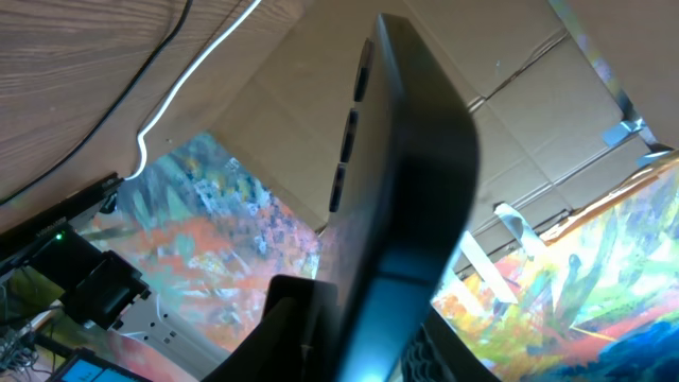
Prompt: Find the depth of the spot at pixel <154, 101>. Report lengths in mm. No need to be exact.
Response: Approximately 474 mm.

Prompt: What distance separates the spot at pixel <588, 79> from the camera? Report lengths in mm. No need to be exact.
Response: Approximately 794 mm.

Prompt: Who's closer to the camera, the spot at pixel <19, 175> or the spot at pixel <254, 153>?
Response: The spot at pixel <19, 175>.

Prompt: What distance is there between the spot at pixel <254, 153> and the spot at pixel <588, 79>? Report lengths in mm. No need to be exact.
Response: Approximately 861 mm.

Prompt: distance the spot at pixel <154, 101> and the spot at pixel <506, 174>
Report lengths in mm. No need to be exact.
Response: Approximately 840 mm.

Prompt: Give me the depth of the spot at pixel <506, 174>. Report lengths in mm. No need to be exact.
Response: Approximately 924 mm.

